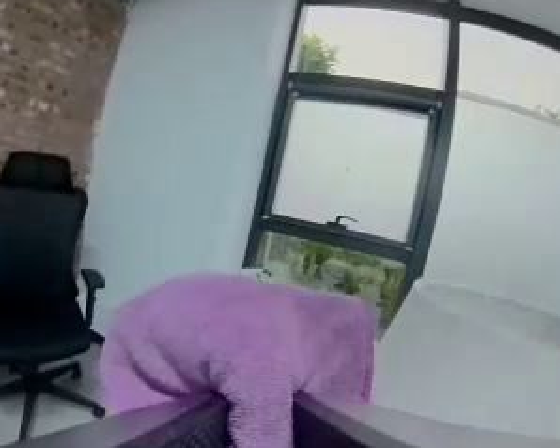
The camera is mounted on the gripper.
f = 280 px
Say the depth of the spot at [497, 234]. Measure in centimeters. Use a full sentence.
Measured from the camera, the spot at [497, 234] is 135.9 centimeters away.
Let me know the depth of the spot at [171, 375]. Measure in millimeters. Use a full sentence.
The distance from the camera to the spot at [171, 375] is 94 millimeters.
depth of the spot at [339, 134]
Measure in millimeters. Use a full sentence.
The estimated depth of the spot at [339, 134] from the camera is 1586 millimeters.
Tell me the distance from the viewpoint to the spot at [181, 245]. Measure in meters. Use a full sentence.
The spot at [181, 245] lies at roughly 1.490 meters from the camera.
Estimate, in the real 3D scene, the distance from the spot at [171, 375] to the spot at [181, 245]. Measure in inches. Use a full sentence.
Between the spot at [171, 375] and the spot at [181, 245], the distance is 58.4 inches.
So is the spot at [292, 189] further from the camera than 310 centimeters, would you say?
No
